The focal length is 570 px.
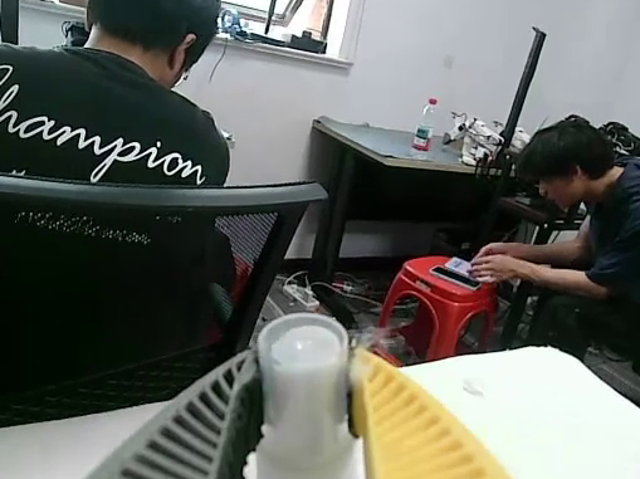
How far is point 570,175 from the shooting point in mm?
1504

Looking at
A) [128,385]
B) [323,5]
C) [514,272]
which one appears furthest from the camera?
[323,5]

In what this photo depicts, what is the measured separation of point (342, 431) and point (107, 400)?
0.548m

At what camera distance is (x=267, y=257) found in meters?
0.618

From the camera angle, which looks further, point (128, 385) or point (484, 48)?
point (484, 48)

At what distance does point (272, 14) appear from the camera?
7.100 ft

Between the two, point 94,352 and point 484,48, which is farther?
point 484,48

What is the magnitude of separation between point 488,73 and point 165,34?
6.711 feet

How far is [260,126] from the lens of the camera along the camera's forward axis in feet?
7.261

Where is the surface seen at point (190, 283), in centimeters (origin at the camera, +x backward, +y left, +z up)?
(-62.1, 14.2, -4.8)

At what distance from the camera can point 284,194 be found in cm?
54.5

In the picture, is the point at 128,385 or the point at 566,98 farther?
the point at 566,98

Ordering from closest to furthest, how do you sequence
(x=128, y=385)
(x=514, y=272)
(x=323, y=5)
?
(x=128, y=385), (x=514, y=272), (x=323, y=5)

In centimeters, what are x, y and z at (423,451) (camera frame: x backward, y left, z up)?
(-9.4, -1.7, -3.5)

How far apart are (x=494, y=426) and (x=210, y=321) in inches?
13.11

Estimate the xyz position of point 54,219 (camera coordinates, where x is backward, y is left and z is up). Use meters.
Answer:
(-0.494, 0.229, 0.017)

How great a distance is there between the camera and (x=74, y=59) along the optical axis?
0.723m

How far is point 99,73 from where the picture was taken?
0.732 m

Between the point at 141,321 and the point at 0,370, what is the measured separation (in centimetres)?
13.9

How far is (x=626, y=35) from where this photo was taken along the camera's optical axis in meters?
2.553

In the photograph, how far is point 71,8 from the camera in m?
1.729

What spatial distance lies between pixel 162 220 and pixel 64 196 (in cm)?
10.6

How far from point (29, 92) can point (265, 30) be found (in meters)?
1.619
